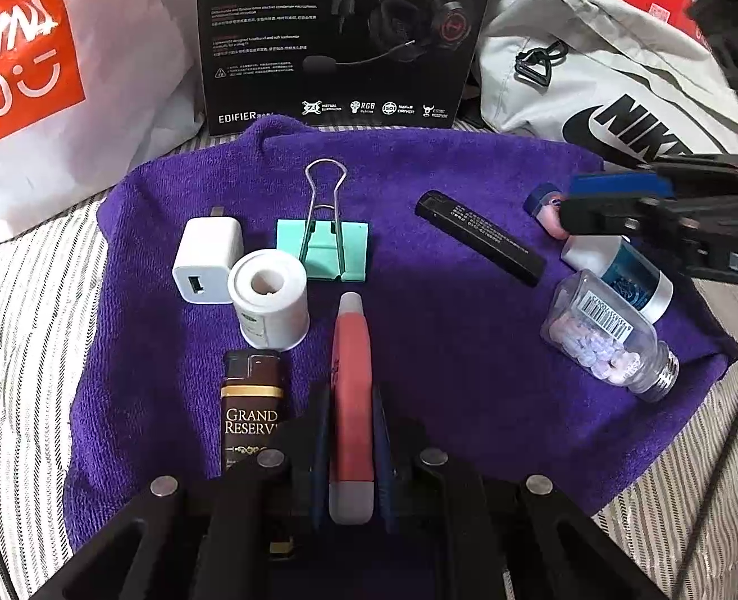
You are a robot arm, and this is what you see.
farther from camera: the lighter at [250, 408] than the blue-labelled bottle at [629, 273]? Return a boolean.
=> false
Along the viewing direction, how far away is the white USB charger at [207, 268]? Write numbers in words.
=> twelve centimetres
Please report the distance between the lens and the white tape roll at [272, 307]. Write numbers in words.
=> eleven centimetres
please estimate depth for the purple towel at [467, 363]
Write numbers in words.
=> fourteen centimetres
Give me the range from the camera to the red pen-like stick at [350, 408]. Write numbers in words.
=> eleven centimetres
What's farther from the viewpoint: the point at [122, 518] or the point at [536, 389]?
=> the point at [536, 389]
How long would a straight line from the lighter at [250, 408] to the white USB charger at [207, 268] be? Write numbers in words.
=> six centimetres
